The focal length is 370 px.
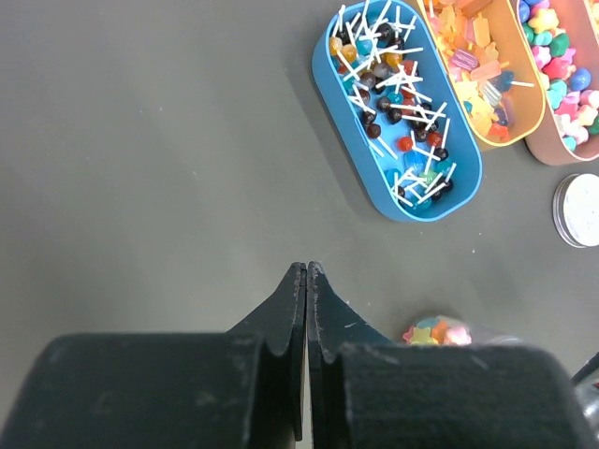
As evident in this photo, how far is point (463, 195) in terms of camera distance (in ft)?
1.080

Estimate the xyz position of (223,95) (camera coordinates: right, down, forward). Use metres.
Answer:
(-0.067, -0.106, 0.300)

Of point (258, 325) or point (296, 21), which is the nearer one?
point (258, 325)

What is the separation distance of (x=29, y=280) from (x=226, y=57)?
224 millimetres

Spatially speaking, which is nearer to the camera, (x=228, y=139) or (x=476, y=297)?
(x=228, y=139)

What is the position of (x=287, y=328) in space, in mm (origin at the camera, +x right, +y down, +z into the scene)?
(-4, 23, 82)

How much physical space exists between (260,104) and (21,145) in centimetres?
17.8

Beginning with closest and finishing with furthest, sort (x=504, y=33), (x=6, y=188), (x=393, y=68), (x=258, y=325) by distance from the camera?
(x=258, y=325) → (x=6, y=188) → (x=393, y=68) → (x=504, y=33)

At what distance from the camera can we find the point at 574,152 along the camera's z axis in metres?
0.408

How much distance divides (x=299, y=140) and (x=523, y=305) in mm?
300

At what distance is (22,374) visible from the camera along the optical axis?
24.9 cm

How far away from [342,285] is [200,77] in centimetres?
21.2

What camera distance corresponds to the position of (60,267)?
0.848 ft

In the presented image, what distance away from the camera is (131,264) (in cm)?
27.3

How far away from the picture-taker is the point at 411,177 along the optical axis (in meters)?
0.341

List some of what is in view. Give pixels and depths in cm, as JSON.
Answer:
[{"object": "blue tray", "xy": [370, 182], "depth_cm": 31.6}]

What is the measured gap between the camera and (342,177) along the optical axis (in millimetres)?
331

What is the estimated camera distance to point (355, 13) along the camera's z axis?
300 millimetres
